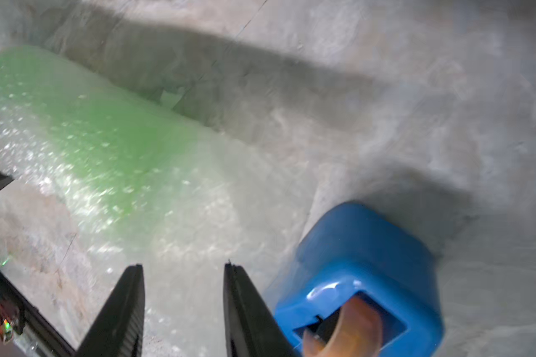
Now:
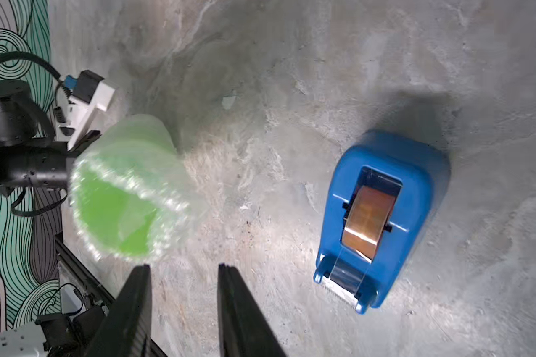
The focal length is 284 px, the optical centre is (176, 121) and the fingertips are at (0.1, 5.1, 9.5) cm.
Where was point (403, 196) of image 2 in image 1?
[403, 342]
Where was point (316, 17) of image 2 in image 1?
[329, 27]
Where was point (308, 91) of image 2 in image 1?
[287, 126]
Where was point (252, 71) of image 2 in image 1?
[213, 71]
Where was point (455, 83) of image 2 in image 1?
[485, 186]
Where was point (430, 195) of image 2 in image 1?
[434, 346]
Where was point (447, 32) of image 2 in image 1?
[506, 119]
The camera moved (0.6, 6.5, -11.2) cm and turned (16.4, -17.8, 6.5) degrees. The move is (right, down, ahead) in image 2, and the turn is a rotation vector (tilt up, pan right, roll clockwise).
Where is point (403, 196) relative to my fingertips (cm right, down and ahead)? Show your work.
Match in image 1: (403, 342)
Lens distortion: small
With the camera's turn undone = (403, 342) rotated by (-16.4, 17.8, -6.5) degrees = (877, 669)
Parallax in x = 877 - 403 = 474 px
Pixels from centre = 877 - 176 = 701 px
Depth = (focal length × move right - pixels from centre × move ahead) / parallax = (284 × 0.6 - 701 × (-11.2)) / 474 = (170.4 - (-7851.2)) / 474 = 8021.6 / 474 = 16.9 cm
Right of the camera ≈ 13.5 cm
Down from the camera ≈ 4.2 cm
Offset = (right, down, depth) - fingertips = (13.5, 4.2, 16.9) - (0.1, 5.1, 9.5) = (13.4, -0.9, 7.4) cm
Between the fingers? no
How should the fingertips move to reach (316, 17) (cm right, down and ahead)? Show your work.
Match in image 1: (329, 27)
Lens distortion: small
With the camera's turn undone = (329, 27) rotated by (-16.4, 17.8, -6.5) degrees = (443, 75)
Parallax in x = 443 - 316 = 127 px
Pixels from centre = 443 - 176 = 267 px
Depth = (focal length × move right - pixels from centre × move ahead) / parallax = (284 × 0.6 - 267 × (-11.2)) / 127 = (170.4 - (-2990.4)) / 127 = 3160.8 / 127 = 24.9 cm
Right of the camera ≈ 12.2 cm
Down from the camera ≈ -8.5 cm
Offset = (right, down, depth) - fingertips = (12.2, -8.5, 24.9) - (0.1, 5.1, 9.5) = (12.1, -13.6, 15.4) cm
Between the fingers? no
